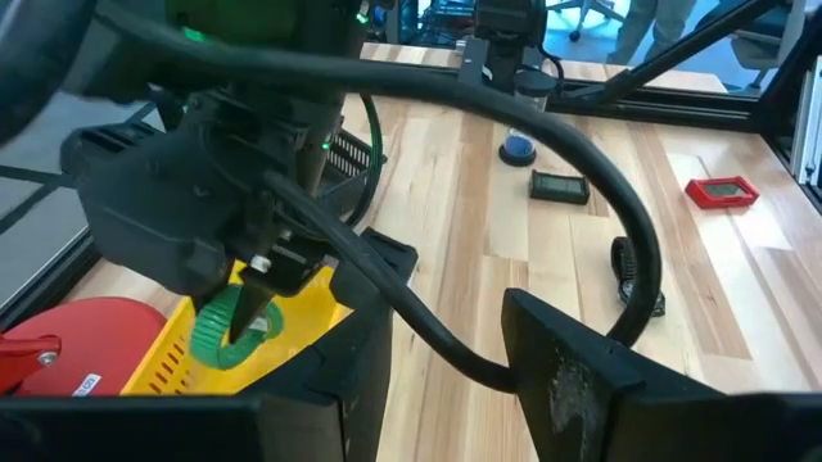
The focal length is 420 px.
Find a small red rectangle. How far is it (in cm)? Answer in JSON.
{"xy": [721, 193], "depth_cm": 45.2}
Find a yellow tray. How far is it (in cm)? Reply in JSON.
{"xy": [170, 374], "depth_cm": 27.9}
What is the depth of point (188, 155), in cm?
15.8
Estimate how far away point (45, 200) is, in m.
1.719
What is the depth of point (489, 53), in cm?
57.6
